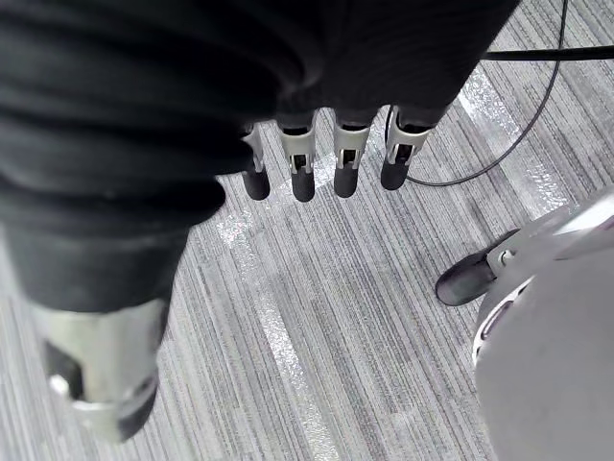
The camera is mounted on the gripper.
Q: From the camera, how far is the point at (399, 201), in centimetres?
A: About 58cm from the camera.
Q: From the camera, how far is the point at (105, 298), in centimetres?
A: About 6cm from the camera.
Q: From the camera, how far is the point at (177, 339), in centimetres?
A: About 74cm from the camera.
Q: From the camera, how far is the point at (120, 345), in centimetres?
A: About 7cm from the camera.
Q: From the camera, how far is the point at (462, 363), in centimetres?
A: About 53cm from the camera.
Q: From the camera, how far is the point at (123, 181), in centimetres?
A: About 5cm from the camera.
